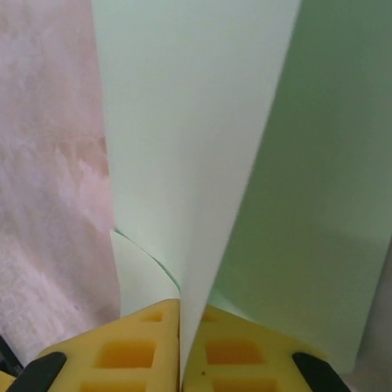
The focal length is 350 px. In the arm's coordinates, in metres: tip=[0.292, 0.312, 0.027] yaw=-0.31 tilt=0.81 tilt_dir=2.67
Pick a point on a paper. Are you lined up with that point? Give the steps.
Paper: at (197, 130)
Going straight down, the gripper lands at: (218, 291)
Offset right in the image ≈ -0.008 m
Offset up in the image ≈ 0.048 m
Image right, in the arm's axes = (cos(yaw), sin(yaw)) = (cos(-0.31), sin(-0.31)) = (0.952, -0.305)
Image up, in the arm's axes = (-sin(yaw), cos(yaw)) = (0.305, 0.952)
Move = offset right * image right + offset up * image up = -0.008 * (0.952, -0.305) + 0.048 * (0.305, 0.952) = (0.007, 0.048) m
Target = tip + move = (0.292, 0.312) + (0.007, 0.048) = (0.299, 0.360) m
Length of the move = sqrt(0.007^2 + 0.048^2) = 0.049 m
Lined up (within 0.02 m)? 0.049 >= 0.02, so no
